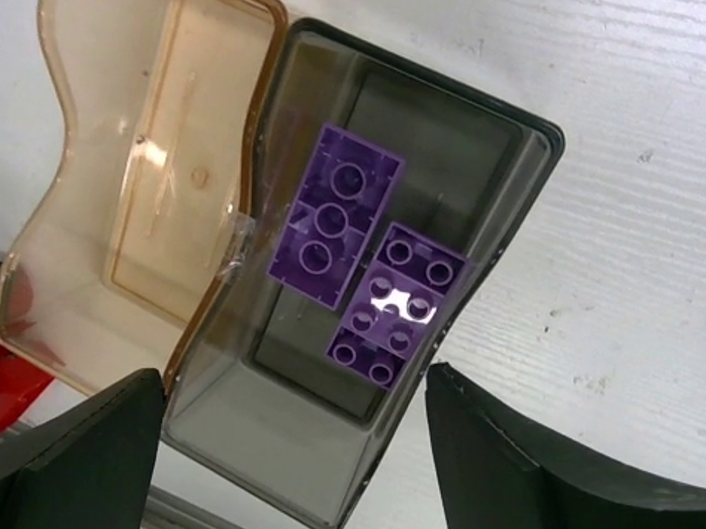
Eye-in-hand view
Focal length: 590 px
Q1. Report the depth value at pixel (376, 258). I need it in cm. Roughly is fine.
A1. Roughly 22 cm from the viewpoint.

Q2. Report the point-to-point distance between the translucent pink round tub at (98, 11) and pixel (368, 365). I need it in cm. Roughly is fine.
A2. I don't see a translucent pink round tub.

Q3. Which one is more in the foreground, pixel (544, 258) or the amber container at (133, 194)?
A3. Pixel (544, 258).

Q4. I'd like the distance from the camera to the dark grey container at (535, 134). I need it in cm. Roughly is fine.
A4. It's roughly 16 cm from the lens.

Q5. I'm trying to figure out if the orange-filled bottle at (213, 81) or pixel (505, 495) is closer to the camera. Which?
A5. I can't tell, because I don't see any orange-filled bottle.

